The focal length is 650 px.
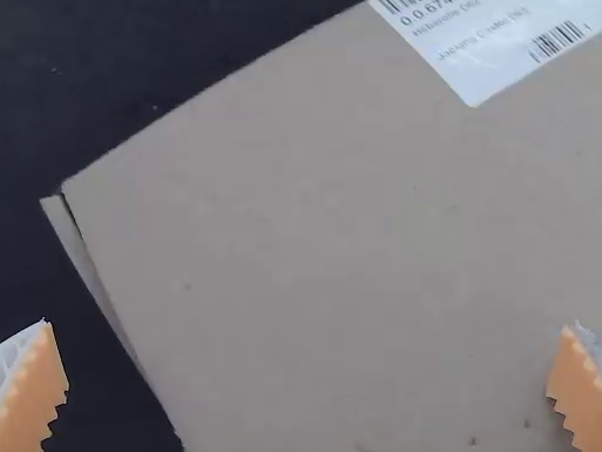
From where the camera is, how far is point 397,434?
0.452ft

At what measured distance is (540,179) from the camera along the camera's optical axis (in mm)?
152

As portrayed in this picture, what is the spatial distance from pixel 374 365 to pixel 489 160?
0.058 m

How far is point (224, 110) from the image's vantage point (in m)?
0.162

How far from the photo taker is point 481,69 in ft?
0.529

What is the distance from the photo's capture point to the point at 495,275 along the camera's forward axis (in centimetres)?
14.6

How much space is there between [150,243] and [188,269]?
1.2 cm

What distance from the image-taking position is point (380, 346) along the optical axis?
144mm

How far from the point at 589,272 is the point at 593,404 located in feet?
0.154

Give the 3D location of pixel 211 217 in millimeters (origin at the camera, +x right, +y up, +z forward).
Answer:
(-22, 2, 156)

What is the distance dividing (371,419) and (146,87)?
0.168 metres

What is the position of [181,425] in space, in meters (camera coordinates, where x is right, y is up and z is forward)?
(-0.028, -0.047, 0.144)

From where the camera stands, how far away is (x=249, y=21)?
9.97 inches

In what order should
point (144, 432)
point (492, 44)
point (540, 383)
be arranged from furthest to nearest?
point (144, 432), point (492, 44), point (540, 383)

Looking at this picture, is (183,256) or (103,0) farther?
(103,0)

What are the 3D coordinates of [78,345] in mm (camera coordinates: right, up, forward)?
(-89, -47, 241)

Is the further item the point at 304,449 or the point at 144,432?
the point at 144,432

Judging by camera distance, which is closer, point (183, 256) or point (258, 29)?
point (183, 256)

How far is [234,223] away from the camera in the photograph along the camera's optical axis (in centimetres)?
15.5

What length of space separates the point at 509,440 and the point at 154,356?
8.6 centimetres

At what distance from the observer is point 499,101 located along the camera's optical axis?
15.9cm

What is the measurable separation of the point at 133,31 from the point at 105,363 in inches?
5.37

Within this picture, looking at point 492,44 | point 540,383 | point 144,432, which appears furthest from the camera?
point 144,432
